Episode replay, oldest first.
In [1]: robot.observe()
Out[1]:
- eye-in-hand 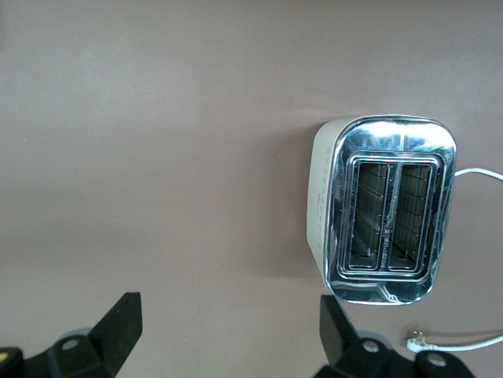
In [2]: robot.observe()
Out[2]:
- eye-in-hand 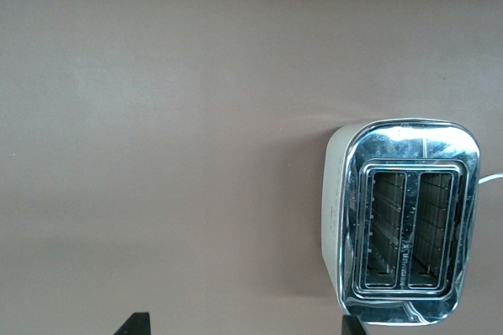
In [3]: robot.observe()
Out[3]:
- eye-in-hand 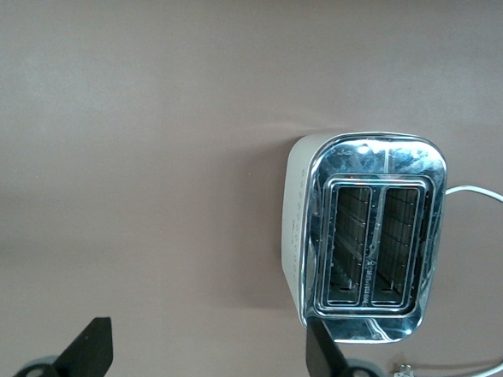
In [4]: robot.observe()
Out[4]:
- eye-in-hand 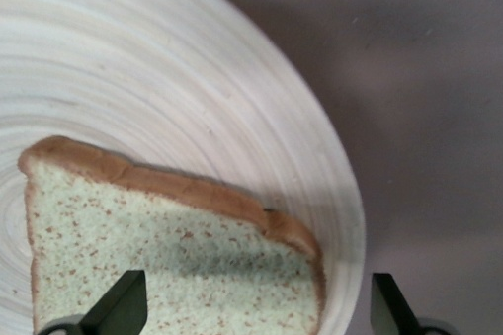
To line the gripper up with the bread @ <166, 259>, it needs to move 4.4 centimeters left.
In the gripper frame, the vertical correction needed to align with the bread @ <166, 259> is 0.5 centimeters up.
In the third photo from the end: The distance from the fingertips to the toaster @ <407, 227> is 27.3 centimeters.
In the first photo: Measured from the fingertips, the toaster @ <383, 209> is 28.6 centimeters away.
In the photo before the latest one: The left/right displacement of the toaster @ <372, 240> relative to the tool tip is 16.8 centimeters right.
